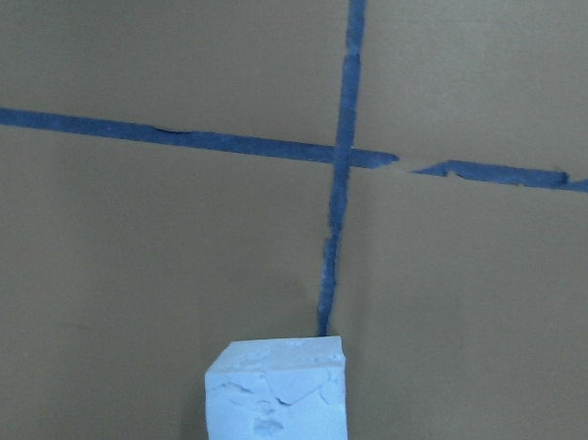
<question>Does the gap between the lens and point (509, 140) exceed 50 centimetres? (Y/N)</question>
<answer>N</answer>
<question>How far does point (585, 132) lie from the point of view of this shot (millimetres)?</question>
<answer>249</answer>
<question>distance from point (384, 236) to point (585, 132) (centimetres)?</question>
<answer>12.8</answer>
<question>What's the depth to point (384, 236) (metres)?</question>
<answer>0.251</answer>
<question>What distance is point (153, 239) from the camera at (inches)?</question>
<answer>10.1</answer>
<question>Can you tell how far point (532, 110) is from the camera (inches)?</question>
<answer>9.8</answer>
